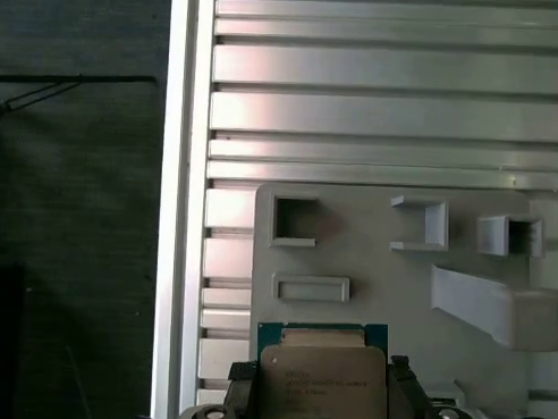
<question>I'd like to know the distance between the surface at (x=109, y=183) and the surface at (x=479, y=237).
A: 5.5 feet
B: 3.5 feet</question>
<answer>B</answer>
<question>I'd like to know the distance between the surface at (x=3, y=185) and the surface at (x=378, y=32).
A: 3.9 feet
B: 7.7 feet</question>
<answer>A</answer>
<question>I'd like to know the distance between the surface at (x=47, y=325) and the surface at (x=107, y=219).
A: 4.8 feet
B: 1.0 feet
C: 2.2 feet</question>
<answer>B</answer>
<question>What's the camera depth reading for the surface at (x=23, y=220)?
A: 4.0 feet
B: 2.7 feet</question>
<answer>A</answer>
